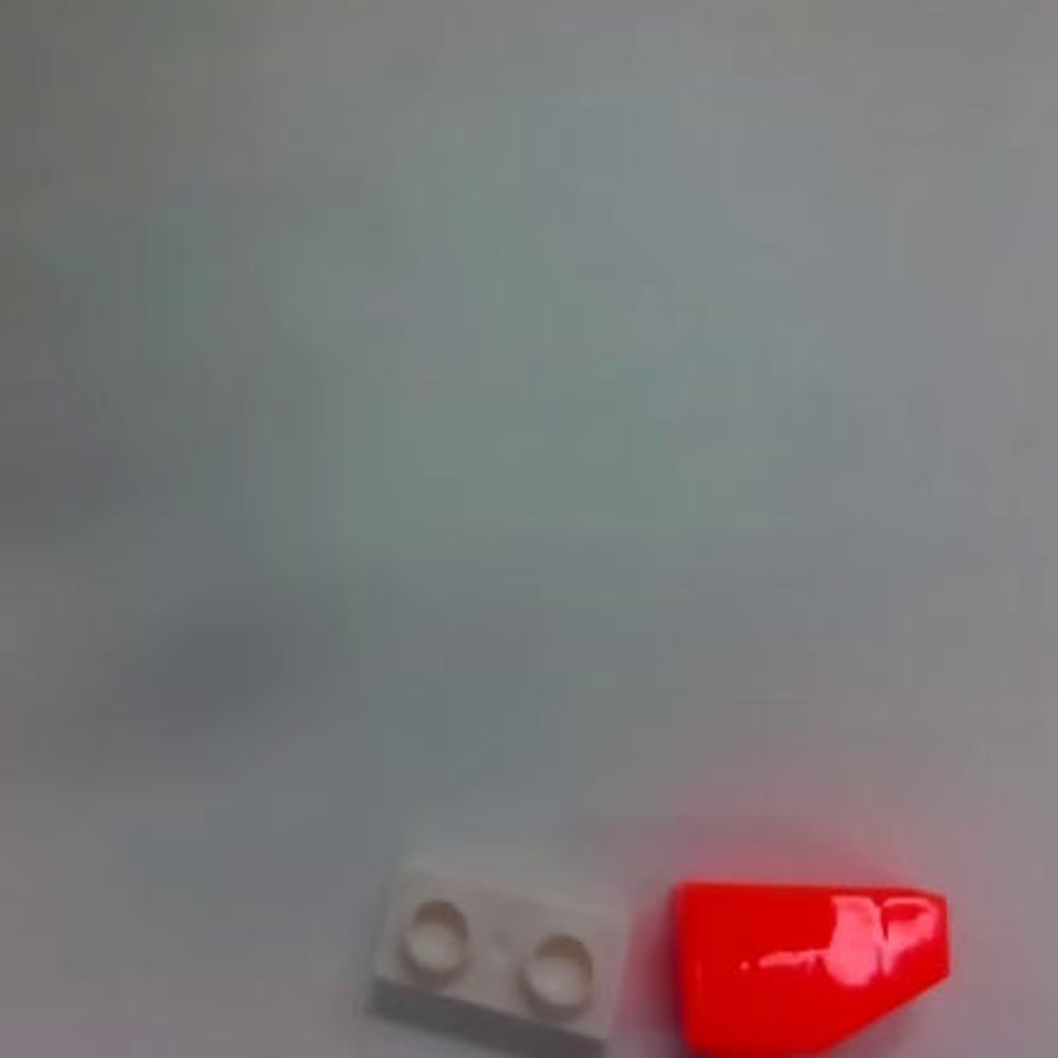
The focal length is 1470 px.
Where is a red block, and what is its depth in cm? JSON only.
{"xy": [788, 967], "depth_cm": 17.8}
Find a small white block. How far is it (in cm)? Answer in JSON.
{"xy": [529, 955], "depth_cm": 18.5}
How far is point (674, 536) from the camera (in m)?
0.204
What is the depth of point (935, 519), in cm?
20.0
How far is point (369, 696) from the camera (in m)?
0.205
